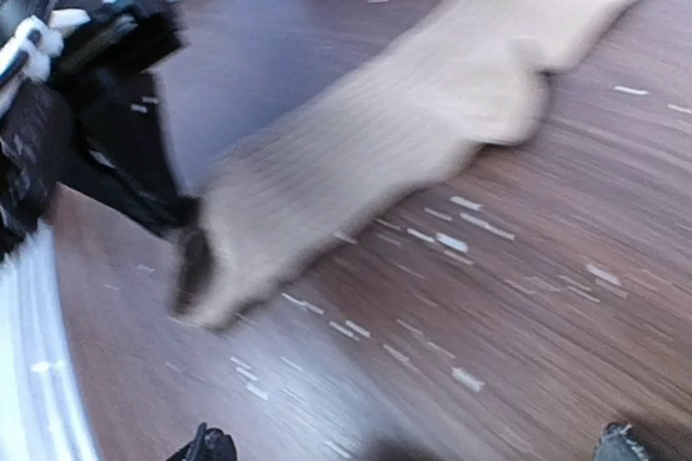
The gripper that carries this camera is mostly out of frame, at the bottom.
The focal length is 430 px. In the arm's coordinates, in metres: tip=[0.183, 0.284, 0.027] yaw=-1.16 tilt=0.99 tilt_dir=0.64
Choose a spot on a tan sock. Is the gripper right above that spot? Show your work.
Tan sock: pixel (457, 86)
Spot straight below the gripper: (438, 457)
Gap right in the picture ≈ 0.017 m
Gap up in the picture ≈ 0.138 m
Picture right, in the arm's axes = (cos(yaw), sin(yaw)) = (cos(-1.16), sin(-1.16)) = (0.399, -0.917)
Picture up, in the arm's axes = (-sin(yaw), cos(yaw)) = (0.917, 0.399)
Move = gap right · picture right + gap up · picture up = 0.017 · (0.399, -0.917) + 0.138 · (0.917, 0.399) = (0.133, 0.039) m
Target = tip + move = (0.183, 0.284) + (0.133, 0.039) = (0.316, 0.323) m
Distance to move = √(0.133² + 0.039²) = 0.139 m
Lined up (within 0.02 m)? 0.139 ≥ 0.02, so no
